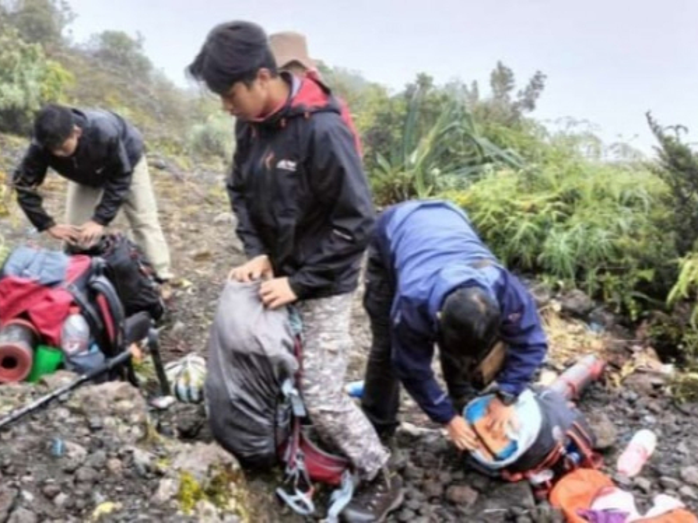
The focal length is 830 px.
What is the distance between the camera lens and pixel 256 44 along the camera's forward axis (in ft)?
8.74

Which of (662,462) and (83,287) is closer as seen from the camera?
(662,462)

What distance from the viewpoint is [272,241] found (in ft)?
10.2

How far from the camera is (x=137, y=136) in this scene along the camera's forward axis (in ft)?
14.9

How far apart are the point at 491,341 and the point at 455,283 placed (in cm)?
22

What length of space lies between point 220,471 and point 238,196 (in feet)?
3.48

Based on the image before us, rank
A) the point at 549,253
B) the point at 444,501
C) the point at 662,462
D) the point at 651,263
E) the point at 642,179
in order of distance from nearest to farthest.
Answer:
the point at 651,263 < the point at 662,462 < the point at 444,501 < the point at 642,179 < the point at 549,253

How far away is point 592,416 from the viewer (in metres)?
3.71

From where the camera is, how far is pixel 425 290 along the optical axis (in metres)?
2.75

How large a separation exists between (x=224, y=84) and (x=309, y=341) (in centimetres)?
99

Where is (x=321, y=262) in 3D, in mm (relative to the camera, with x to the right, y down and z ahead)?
(-99, 2, 2924)

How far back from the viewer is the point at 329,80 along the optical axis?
31.2 ft

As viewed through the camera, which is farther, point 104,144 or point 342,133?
point 104,144

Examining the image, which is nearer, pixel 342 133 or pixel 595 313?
pixel 342 133

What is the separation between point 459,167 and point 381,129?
3.01 feet

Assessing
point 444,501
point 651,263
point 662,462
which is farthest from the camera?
point 444,501

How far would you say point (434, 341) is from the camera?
2.89 metres

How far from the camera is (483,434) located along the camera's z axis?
3181mm

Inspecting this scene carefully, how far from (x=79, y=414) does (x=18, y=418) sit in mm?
214

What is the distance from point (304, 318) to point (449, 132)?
4.01m

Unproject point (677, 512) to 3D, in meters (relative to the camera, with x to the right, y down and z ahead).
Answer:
(0.92, 0.70, 2.36)

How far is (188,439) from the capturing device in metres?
3.38

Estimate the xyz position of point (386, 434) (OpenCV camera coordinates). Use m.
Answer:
(0.16, 0.75, 3.62)
